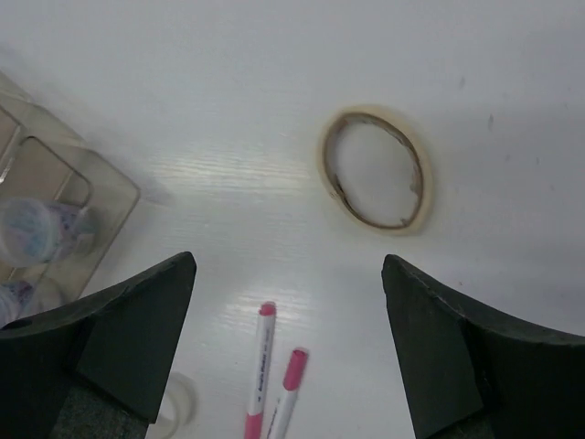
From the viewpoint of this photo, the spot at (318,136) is 28.9 cm away.
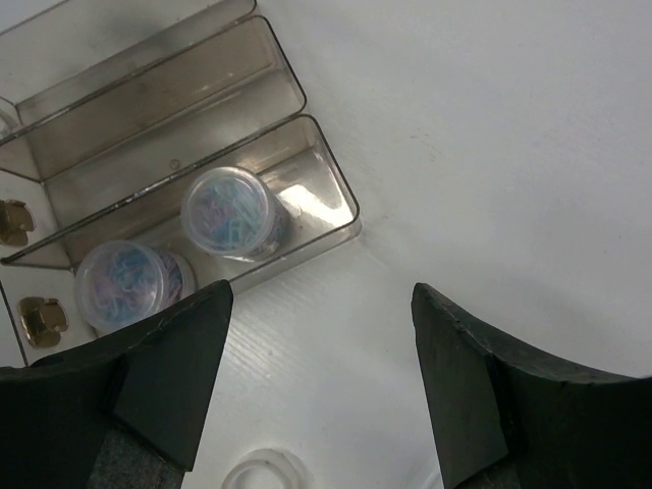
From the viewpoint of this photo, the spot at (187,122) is 32.2 cm away.
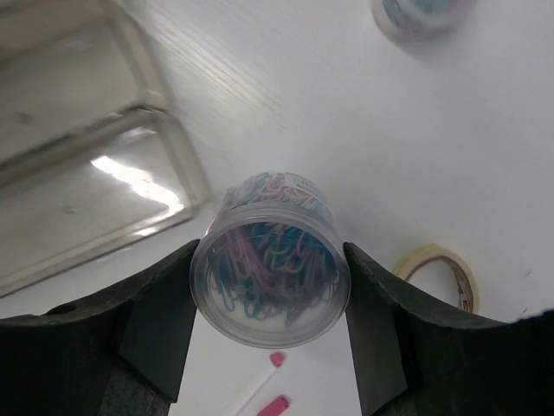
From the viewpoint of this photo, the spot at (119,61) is 23.6 cm away.
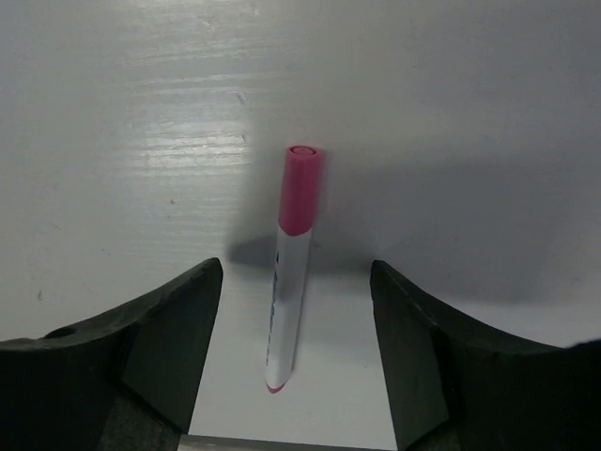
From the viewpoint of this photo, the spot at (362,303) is 15.7 cm away.
